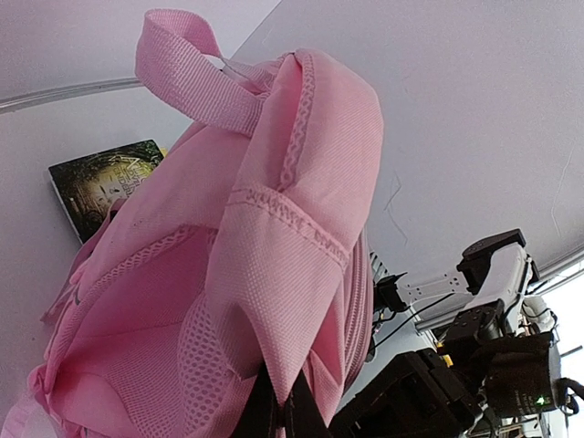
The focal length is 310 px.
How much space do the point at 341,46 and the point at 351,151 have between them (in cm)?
77.7

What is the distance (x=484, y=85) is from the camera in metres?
0.599

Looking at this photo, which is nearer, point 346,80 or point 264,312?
point 264,312

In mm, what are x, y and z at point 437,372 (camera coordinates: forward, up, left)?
(161, -100, -96)

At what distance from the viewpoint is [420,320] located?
0.921 metres

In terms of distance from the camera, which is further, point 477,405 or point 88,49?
point 88,49

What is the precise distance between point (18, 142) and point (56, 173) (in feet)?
0.368

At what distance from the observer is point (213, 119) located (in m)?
0.132

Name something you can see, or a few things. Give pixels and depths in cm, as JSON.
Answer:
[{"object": "bag", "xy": [274, 237], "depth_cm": 8.5}, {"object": "book", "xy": [103, 179], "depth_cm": 44.6}]

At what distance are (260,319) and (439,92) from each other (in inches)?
30.64

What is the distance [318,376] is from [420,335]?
0.995 meters

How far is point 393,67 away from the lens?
69.9cm

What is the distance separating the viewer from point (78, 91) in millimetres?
515

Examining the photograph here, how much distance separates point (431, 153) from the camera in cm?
73.2

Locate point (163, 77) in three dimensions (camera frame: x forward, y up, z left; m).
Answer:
(0.115, 0.057, 0.050)

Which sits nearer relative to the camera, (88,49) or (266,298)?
(266,298)

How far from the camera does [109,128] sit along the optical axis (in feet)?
1.737

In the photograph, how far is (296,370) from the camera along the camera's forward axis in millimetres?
74
